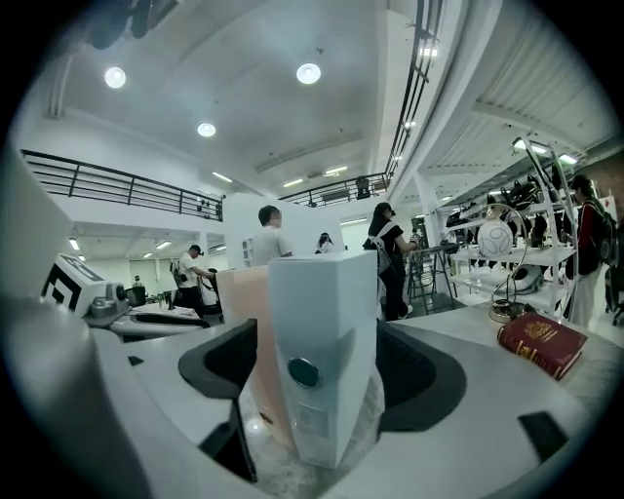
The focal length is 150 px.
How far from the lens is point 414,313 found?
71.25 inches

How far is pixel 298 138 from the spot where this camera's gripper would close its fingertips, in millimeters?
6979

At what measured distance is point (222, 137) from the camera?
4145 mm

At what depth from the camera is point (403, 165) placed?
8.853 ft

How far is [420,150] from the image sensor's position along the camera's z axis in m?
1.953

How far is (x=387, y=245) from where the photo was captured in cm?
150.2

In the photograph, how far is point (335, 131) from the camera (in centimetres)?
500.0

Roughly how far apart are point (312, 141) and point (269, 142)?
1.826 meters

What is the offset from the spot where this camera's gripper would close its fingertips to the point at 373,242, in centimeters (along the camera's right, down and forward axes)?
(65.3, -14.0, 142.7)

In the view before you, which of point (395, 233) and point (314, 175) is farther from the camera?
point (314, 175)

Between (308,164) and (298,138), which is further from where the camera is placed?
(308,164)

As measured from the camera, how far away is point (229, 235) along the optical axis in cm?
458.0

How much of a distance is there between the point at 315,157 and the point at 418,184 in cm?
563.8

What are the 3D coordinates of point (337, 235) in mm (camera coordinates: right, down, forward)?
(627, -400, 3912)

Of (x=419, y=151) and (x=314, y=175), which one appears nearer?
(x=419, y=151)

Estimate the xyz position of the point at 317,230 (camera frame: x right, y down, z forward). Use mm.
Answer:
(76, -538, 3978)

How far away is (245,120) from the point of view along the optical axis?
374.5 centimetres

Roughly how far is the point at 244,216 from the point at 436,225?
16.716 feet

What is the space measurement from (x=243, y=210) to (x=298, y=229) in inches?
83.76

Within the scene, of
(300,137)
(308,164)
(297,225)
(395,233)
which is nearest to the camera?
(395,233)

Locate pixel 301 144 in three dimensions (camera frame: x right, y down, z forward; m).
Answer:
(-0.563, -4.628, 5.608)

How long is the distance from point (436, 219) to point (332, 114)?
16.506 ft

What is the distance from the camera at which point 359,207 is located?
16.709 ft

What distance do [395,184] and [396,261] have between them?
318.6 centimetres

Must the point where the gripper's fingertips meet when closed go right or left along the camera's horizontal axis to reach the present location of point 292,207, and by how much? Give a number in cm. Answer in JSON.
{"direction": "left", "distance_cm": 64.2}

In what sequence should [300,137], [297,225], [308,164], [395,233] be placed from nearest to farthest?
1. [395,233]
2. [297,225]
3. [300,137]
4. [308,164]
